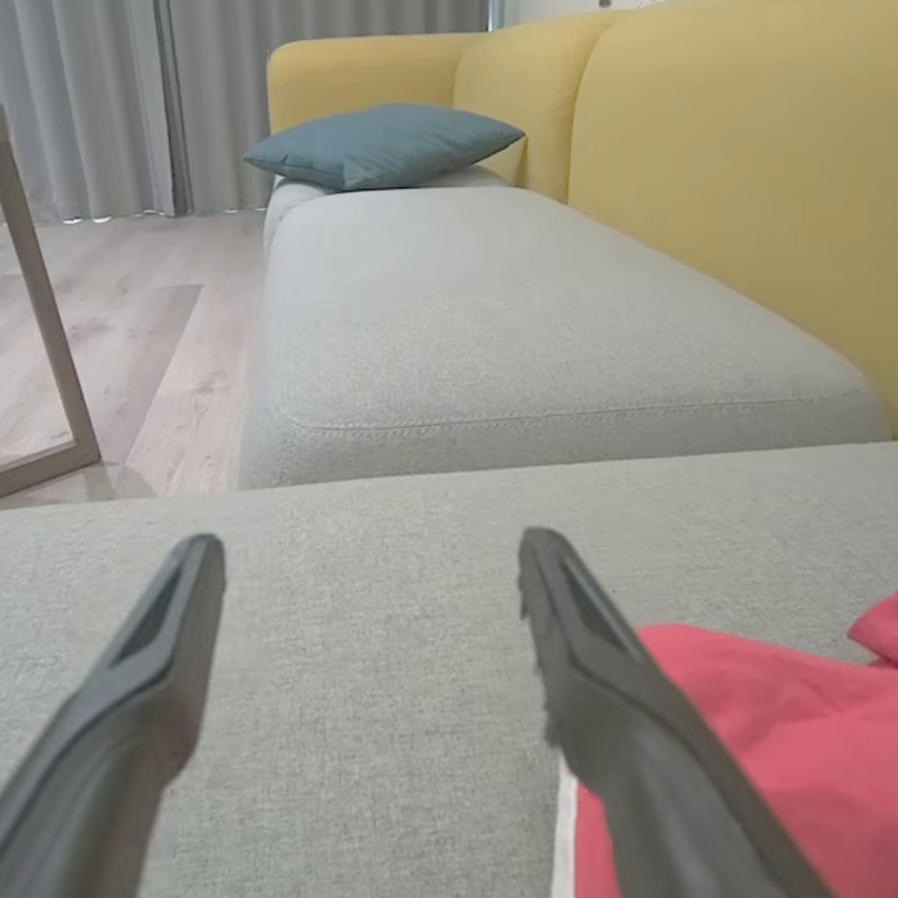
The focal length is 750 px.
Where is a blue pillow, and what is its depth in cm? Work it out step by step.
Pixel: (390, 145)
Endpoints: (266, 171), (503, 123)
Apparent size = sqrt((503 - 266)**2 + (171 - 123)**2) = 242 px
Physical size ~ 56.1 cm
Depth = focal length * physical size / apparent size = 750 * 56.1 / 242 = 173.9 cm
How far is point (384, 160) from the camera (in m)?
1.568
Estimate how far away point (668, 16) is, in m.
1.162
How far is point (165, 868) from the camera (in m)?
0.225
